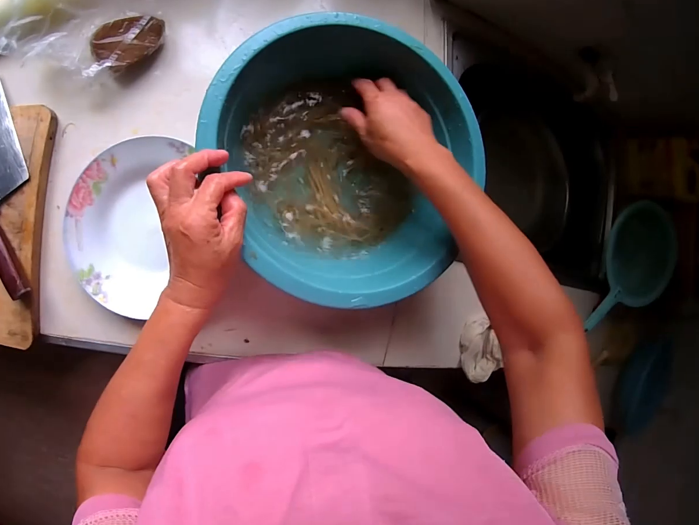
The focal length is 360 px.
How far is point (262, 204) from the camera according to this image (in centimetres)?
38.9

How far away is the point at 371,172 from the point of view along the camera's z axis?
43.5 cm

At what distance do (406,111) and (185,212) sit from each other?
231 millimetres

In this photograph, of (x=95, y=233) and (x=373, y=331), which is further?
(x=373, y=331)

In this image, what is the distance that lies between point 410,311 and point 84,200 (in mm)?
449

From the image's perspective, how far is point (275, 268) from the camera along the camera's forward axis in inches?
12.18

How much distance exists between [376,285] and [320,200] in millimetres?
125

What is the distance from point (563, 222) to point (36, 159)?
989mm

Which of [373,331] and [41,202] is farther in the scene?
[373,331]

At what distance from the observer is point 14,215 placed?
0.933 ft

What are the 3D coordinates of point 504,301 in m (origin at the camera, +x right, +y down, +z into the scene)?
(0.131, 0.029, 0.279)

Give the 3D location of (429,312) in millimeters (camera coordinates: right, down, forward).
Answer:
(119, 72, 520)

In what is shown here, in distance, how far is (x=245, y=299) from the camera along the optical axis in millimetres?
423

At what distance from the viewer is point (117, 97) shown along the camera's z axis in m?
0.334

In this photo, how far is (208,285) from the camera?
0.268m

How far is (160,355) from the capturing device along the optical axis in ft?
0.839

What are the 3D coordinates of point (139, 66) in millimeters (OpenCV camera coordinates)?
(-242, -251, 338)

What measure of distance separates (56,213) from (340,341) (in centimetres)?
41.6

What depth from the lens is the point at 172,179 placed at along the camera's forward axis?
0.801ft

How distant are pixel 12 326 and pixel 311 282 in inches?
15.46

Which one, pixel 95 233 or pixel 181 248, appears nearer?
pixel 181 248

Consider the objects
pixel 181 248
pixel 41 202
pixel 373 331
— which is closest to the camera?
pixel 181 248

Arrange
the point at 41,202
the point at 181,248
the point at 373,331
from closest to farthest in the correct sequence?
the point at 181,248, the point at 41,202, the point at 373,331
